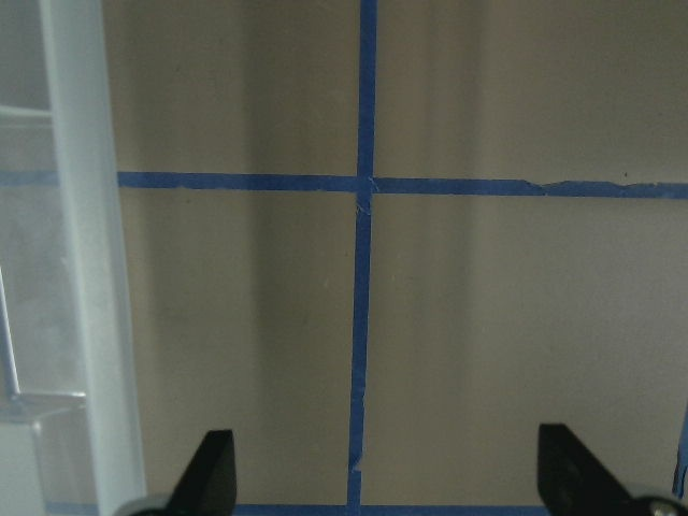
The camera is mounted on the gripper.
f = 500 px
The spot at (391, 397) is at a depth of 35.0 centimeters.
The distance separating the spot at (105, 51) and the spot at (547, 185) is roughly 28.3 centimeters.
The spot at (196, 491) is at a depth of 11.3 centimeters.
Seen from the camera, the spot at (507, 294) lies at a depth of 33.3 centimeters.
